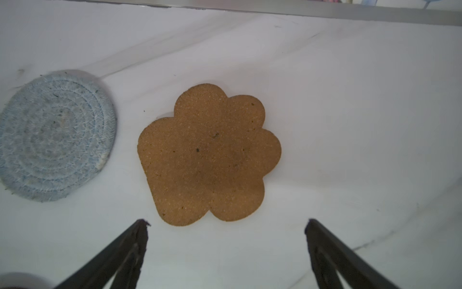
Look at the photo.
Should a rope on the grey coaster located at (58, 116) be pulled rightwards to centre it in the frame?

yes

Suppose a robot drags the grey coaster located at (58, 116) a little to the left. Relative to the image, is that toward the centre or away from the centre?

away from the centre

